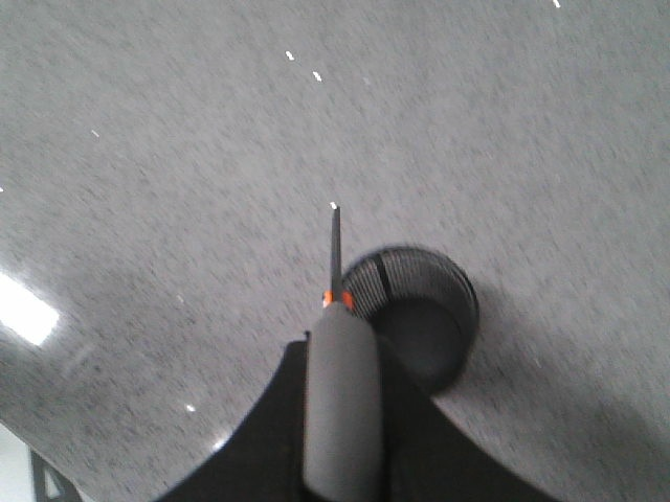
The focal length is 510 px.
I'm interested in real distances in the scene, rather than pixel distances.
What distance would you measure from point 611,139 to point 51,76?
1.977ft

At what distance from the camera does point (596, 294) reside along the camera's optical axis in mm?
381

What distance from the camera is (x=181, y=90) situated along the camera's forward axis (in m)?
0.56

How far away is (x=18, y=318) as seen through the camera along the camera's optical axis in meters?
0.47

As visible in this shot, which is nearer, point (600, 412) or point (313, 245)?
point (600, 412)

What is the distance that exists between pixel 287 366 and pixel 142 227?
429mm

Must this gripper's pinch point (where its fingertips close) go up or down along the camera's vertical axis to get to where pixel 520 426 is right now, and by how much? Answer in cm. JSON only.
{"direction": "down", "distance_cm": 9.6}

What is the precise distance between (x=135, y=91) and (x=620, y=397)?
54.2cm

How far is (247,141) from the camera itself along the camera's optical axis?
20.09 inches

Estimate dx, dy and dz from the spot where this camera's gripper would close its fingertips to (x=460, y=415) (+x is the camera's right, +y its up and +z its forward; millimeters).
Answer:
(85, -92, 247)

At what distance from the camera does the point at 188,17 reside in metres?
0.61

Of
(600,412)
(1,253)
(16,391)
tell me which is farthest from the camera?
(1,253)

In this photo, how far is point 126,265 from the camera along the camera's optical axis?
1.558 ft

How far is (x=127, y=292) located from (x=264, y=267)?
0.420ft

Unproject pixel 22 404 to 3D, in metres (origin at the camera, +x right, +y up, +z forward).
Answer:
(-0.267, -0.138, 0.435)

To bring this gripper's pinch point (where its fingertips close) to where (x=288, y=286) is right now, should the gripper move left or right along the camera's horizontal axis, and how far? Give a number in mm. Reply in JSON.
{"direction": "left", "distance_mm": 44}

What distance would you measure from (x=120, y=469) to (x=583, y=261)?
387 mm

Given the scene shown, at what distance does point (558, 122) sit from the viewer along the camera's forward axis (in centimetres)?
44.9

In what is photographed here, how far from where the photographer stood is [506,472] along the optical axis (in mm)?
66

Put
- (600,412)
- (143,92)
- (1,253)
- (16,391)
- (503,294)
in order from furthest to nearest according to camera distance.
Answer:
(143,92)
(1,253)
(16,391)
(503,294)
(600,412)

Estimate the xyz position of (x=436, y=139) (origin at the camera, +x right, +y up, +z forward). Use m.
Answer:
(0.088, 0.092, 0.467)

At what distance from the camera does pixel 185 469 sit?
1.266ft

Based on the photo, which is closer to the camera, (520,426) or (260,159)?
(520,426)

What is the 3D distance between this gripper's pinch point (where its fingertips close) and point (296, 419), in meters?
0.04

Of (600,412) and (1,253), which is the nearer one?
(600,412)

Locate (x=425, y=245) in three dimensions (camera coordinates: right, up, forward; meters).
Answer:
(0.072, -0.004, 0.425)

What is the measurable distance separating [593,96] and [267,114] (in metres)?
0.30
